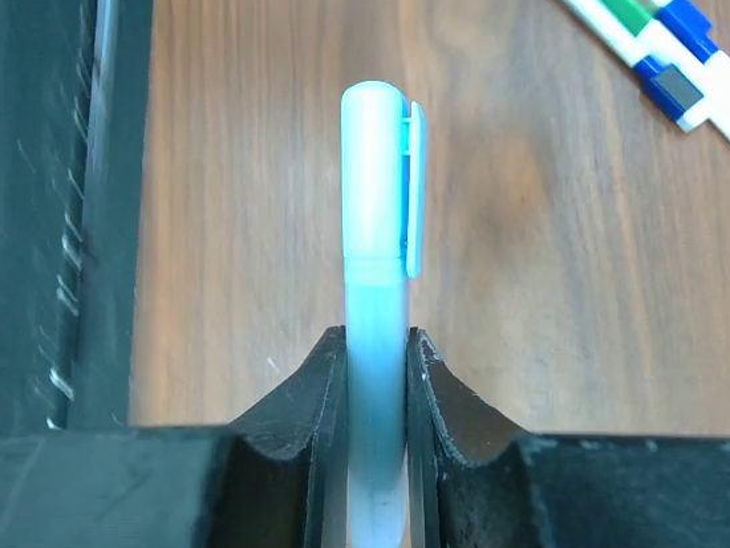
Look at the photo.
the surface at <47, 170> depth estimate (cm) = 28
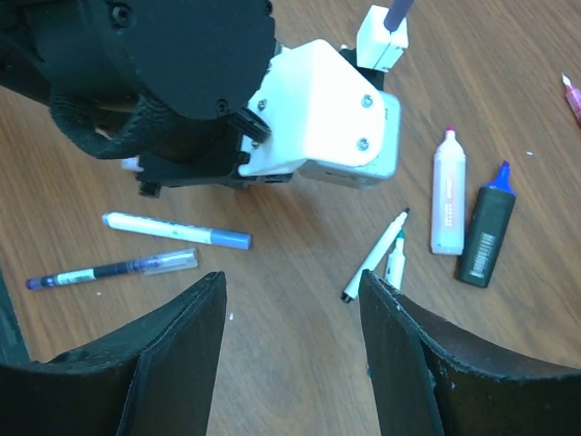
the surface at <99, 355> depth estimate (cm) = 7
